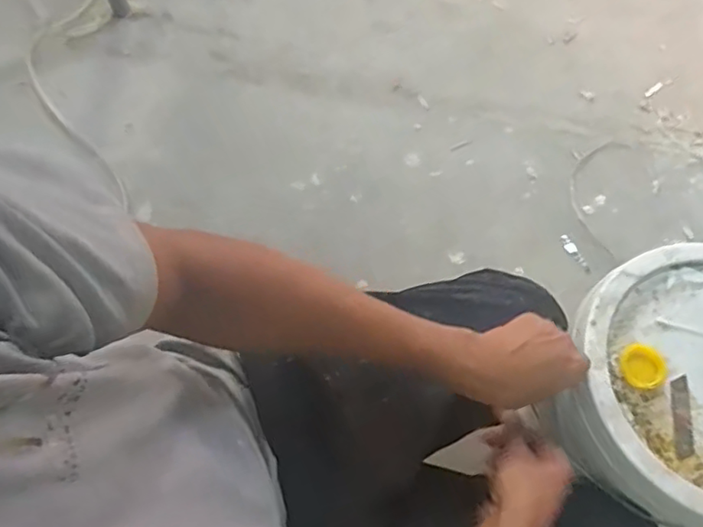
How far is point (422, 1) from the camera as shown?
1.34 metres

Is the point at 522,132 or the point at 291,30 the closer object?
the point at 522,132

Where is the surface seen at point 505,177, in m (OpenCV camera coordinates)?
(0.288, -0.161, 1.094)

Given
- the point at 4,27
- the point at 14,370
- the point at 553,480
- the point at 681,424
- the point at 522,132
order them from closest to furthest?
the point at 14,370 → the point at 553,480 → the point at 681,424 → the point at 522,132 → the point at 4,27

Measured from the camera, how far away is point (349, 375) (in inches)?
21.97

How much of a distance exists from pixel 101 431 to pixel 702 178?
113.5cm

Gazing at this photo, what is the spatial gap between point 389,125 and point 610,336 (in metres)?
0.71

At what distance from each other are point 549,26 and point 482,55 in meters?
0.18

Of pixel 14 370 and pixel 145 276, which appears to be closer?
pixel 14 370

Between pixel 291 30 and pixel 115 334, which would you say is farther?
pixel 291 30

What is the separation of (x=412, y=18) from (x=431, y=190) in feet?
1.52

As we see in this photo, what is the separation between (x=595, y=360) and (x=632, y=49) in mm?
971

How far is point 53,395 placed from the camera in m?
0.27

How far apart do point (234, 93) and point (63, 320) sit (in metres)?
1.02

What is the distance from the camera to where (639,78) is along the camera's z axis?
48.89 inches

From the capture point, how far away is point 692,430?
547mm

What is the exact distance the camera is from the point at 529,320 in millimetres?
549

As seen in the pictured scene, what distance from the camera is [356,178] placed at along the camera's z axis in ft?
3.71

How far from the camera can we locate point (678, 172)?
1.09 metres

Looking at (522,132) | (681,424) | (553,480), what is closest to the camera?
(553,480)

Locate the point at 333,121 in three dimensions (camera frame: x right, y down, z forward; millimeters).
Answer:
(-36, -285, 1199)

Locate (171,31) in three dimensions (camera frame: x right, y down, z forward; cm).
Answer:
(-38.7, -50.0, 130.3)

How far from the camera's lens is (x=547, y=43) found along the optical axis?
128.6cm
